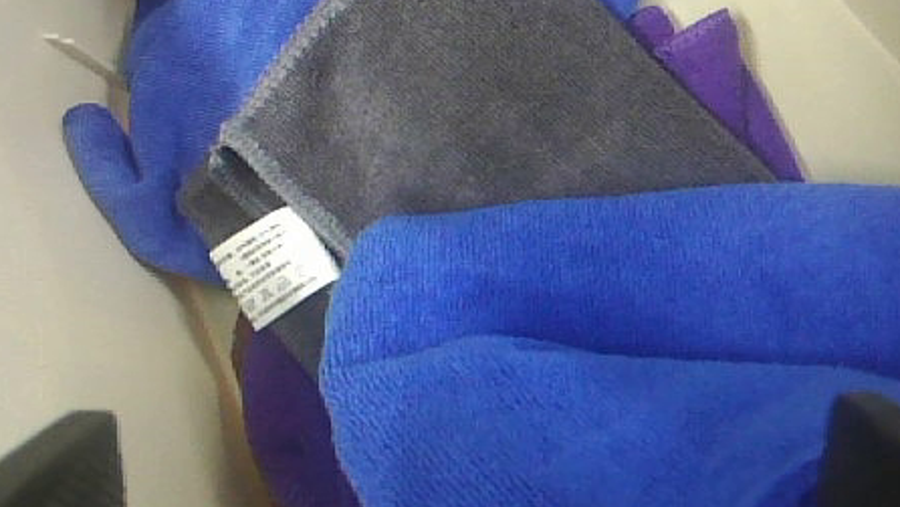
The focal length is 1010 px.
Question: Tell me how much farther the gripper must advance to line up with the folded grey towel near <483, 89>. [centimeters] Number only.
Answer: 13.2

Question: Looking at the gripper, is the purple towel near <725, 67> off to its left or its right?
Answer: right

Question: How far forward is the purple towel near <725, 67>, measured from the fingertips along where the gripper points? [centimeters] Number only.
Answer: 15.7

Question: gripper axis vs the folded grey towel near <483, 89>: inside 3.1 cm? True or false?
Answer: True

